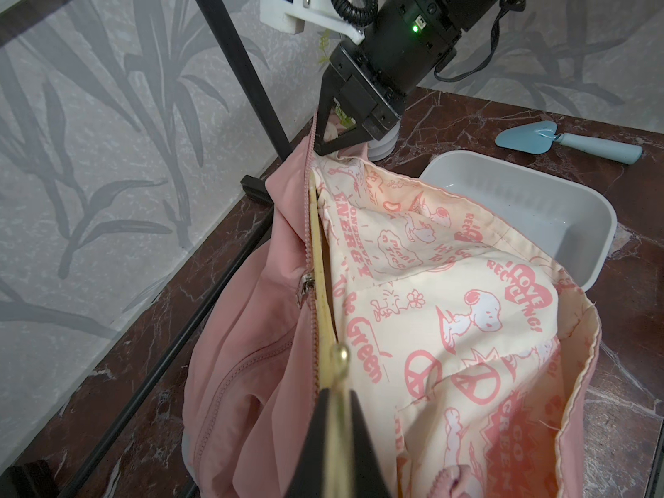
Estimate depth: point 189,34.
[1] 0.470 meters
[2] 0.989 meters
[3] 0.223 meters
1
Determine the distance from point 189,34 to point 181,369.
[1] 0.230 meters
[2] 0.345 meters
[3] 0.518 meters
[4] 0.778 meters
3
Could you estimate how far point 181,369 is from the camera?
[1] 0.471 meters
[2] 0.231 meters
1
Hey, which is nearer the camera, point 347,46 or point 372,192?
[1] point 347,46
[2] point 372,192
1
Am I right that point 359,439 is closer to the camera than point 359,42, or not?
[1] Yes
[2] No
1
